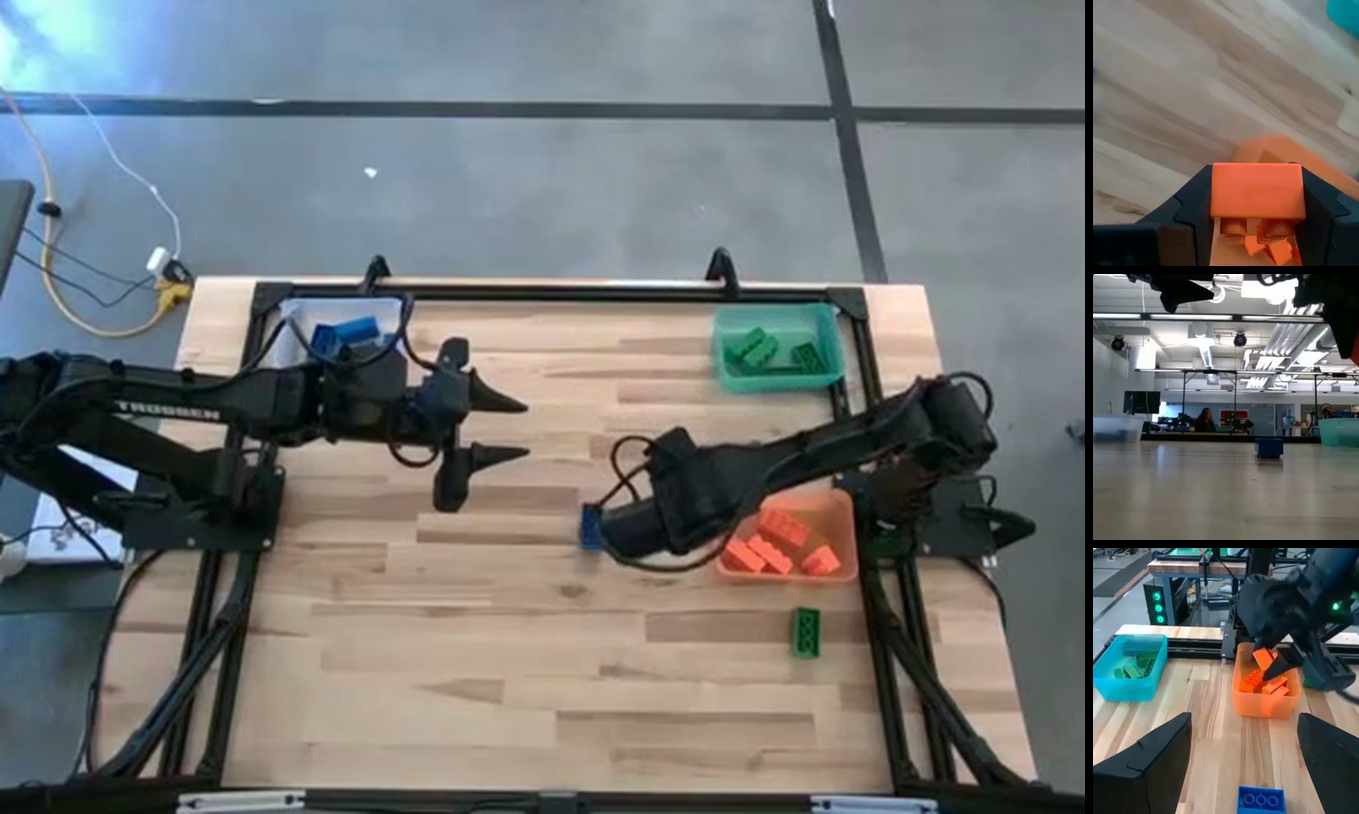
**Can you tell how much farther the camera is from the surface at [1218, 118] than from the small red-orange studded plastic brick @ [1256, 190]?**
approx. 17.6 cm

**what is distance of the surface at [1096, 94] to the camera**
approx. 22.1 cm

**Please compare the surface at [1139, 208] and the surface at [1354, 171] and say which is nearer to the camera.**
the surface at [1139, 208]

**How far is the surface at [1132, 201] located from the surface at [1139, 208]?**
approx. 1.1 cm

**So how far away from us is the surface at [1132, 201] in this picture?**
approx. 23.4 cm

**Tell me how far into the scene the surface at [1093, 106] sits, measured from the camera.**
approx. 22.0 cm

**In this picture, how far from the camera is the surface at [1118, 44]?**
approx. 22.4 cm

